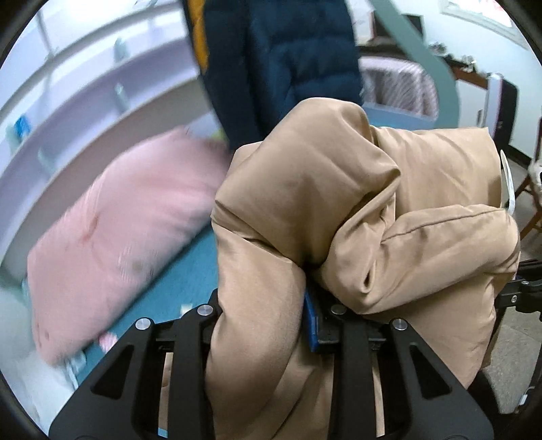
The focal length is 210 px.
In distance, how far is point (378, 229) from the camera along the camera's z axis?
3.26 inches

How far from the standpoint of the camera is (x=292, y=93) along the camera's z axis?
18.43 inches

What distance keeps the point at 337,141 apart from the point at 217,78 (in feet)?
1.086

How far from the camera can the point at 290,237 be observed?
9.1 cm

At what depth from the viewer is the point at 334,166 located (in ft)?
0.271

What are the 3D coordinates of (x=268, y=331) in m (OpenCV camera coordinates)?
(-0.001, 0.043, 0.071)

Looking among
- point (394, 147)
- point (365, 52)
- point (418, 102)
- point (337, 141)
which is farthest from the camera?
point (365, 52)

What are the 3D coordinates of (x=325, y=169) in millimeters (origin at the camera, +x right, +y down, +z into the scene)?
(23, -20, 83)

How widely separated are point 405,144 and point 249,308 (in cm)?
12.9

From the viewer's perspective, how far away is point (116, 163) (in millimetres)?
530

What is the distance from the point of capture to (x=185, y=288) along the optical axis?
46.1 centimetres

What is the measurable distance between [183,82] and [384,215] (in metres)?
1.043

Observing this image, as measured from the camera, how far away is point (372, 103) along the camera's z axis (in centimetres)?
73.9

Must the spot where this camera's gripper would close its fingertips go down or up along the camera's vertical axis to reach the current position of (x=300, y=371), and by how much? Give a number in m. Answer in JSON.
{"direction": "down", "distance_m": 0.027}

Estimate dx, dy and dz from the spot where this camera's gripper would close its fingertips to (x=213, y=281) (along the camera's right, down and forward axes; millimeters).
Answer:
(-134, 113, 328)

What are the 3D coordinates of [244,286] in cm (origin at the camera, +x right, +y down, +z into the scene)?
(-1.0, 2.7, 7.9)

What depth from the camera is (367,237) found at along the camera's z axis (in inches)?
3.11

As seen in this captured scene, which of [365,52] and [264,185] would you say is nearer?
[264,185]

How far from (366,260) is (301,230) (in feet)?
0.101

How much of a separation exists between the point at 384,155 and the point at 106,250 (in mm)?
555

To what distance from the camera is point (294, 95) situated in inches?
18.95

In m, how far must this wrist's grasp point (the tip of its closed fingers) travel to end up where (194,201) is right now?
0.398

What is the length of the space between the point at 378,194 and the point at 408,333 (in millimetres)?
61

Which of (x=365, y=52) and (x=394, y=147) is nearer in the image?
(x=394, y=147)

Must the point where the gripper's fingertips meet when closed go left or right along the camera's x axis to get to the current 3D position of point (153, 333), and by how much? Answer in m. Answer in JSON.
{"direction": "left", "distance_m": 0.046}

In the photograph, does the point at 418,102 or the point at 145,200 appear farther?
the point at 418,102

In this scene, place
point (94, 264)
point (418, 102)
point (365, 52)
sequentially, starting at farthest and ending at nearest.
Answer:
point (365, 52)
point (418, 102)
point (94, 264)
